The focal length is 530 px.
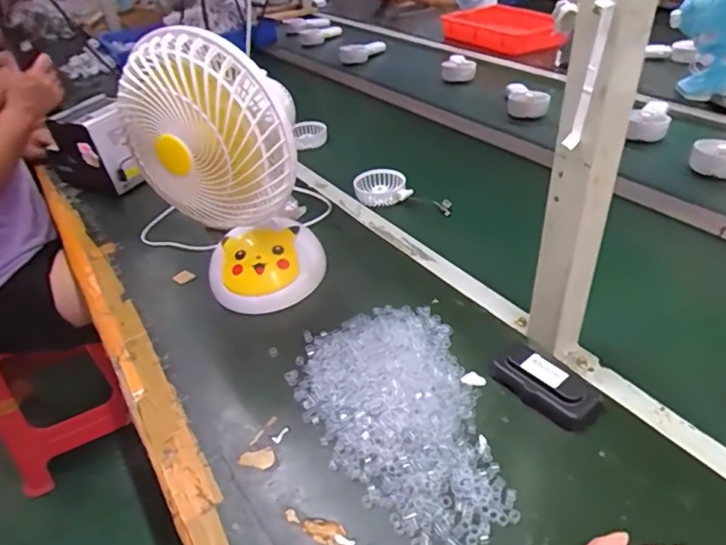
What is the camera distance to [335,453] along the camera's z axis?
501mm

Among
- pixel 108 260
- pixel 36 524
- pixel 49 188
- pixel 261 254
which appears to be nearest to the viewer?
pixel 261 254

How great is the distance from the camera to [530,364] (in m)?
0.528

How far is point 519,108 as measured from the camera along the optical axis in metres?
1.153

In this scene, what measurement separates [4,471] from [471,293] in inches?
46.71

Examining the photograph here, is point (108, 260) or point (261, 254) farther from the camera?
point (108, 260)

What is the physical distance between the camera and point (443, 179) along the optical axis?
127.0cm

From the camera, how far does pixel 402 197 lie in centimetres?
87.6

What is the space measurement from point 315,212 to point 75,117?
48.6 centimetres

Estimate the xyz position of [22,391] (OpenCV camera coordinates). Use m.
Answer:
(-0.752, 0.262, 1.165)

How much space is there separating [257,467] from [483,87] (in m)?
1.190

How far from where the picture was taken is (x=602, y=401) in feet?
1.648

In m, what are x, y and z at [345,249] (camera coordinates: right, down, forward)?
(-0.027, -0.035, 0.808)

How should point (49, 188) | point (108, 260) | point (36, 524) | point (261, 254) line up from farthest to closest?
point (36, 524), point (49, 188), point (108, 260), point (261, 254)

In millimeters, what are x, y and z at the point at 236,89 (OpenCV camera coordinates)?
(-117, -170, 492)

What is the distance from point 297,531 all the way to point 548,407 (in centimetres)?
25.5

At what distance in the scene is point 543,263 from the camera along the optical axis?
52.8 centimetres

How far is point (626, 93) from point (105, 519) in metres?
1.395

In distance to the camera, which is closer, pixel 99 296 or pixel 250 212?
pixel 250 212

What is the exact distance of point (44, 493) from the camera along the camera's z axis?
125.3 cm

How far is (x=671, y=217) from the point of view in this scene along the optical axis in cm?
78.3

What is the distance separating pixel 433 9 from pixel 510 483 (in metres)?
1.953
